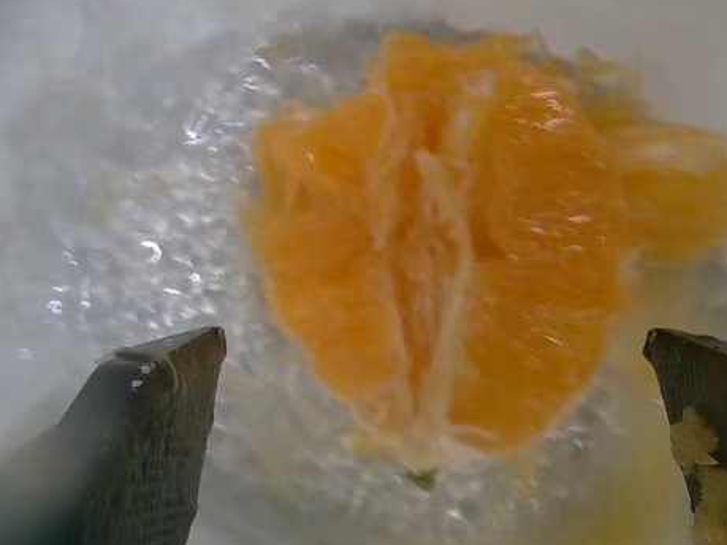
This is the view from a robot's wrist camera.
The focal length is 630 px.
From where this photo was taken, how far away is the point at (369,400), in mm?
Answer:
About 108 mm.
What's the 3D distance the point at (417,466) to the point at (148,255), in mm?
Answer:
About 88 mm.
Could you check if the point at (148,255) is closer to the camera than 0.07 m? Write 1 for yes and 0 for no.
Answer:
0
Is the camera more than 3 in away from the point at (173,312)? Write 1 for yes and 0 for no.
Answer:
1
